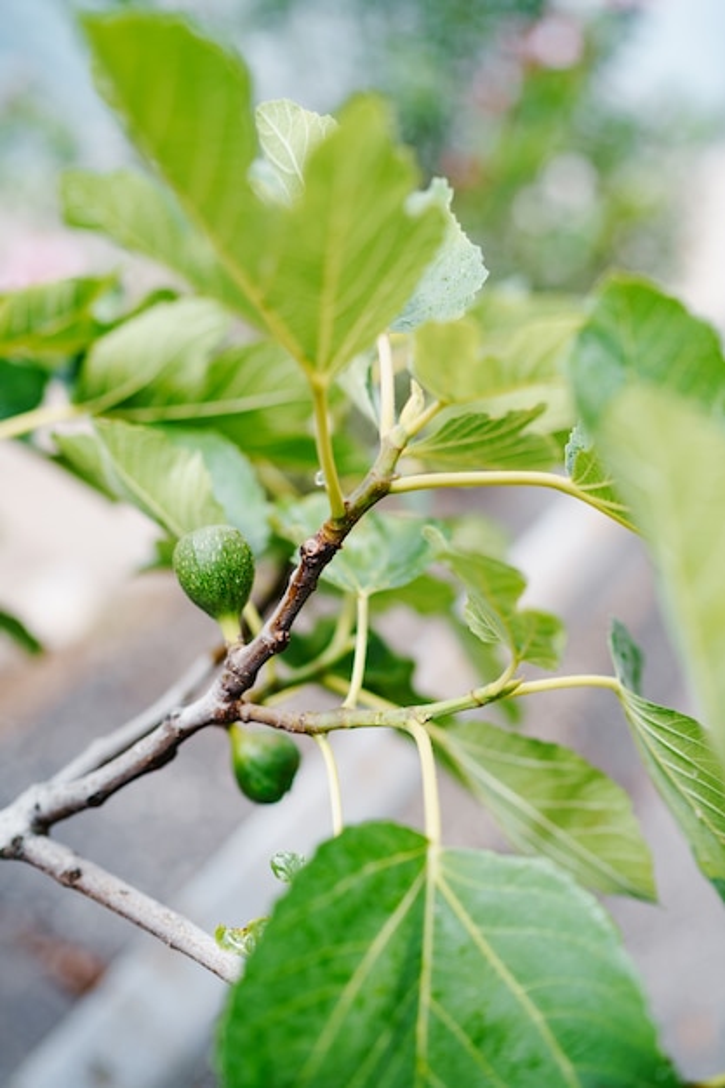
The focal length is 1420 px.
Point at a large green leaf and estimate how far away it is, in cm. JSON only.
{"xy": [261, 242], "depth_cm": 31.9}
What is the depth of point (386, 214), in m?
0.32
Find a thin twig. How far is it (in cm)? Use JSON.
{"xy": [127, 902], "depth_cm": 40.5}
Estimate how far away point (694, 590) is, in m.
0.29
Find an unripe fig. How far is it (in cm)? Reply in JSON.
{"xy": [216, 572], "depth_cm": 42.4}
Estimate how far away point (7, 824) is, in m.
0.44
